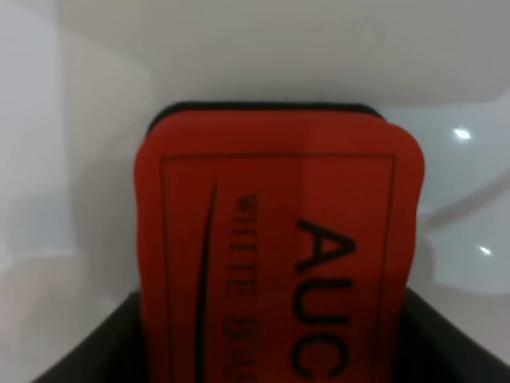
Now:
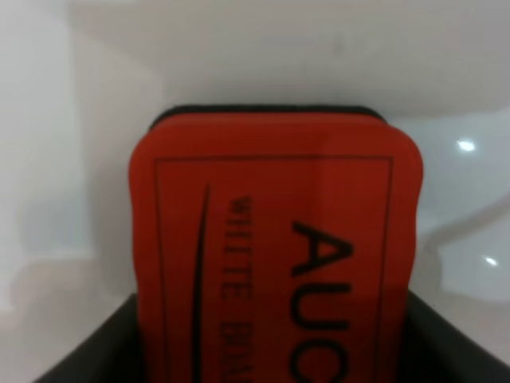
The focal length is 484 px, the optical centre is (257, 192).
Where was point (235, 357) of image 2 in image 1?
moved
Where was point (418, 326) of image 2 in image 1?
on the gripper
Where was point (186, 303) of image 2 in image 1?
moved
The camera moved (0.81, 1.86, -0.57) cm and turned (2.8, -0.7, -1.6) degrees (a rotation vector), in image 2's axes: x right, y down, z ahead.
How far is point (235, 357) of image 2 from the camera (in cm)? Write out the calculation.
In image 1: it moved, so can't triangulate
Depth ≈ 9.8 cm
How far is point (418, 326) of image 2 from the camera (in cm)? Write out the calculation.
In image 1: it moves with the camera, so can't triangulate
Depth ≈ 9.5 cm
